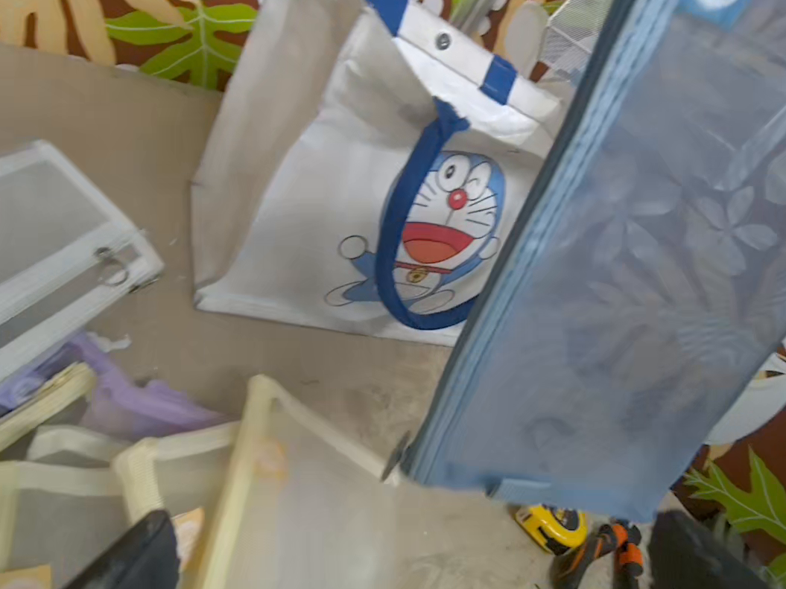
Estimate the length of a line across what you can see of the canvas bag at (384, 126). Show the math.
True span: about 27.7 cm
Edge pixels: (306, 325), (430, 14)
Span in pixels = sqrt((430 - 306)^2 + (325 - 14)^2) = 335 px
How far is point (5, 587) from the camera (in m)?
0.180
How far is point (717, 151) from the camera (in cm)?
13.2
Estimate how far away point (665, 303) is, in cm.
15.3
